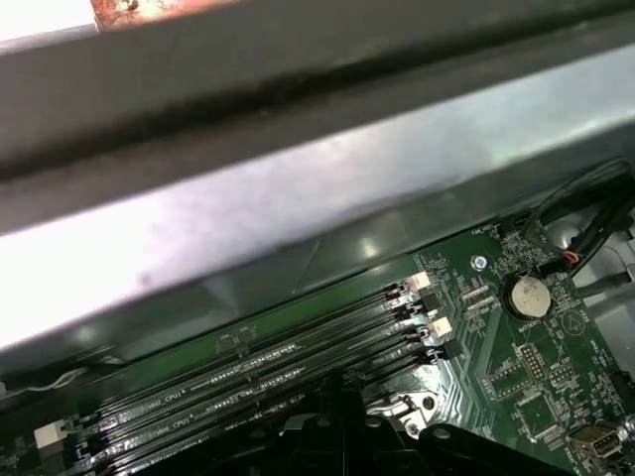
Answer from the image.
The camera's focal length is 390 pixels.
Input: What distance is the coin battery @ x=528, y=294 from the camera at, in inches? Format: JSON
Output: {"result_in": 7.3}
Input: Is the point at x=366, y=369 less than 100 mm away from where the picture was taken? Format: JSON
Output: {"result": false}
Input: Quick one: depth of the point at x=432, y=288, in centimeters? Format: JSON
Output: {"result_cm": 16.8}
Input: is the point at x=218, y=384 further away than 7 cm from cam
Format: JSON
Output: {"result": true}
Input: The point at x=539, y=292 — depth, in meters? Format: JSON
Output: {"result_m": 0.186}
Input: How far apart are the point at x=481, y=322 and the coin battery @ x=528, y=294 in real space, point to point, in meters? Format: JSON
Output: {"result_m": 0.026}
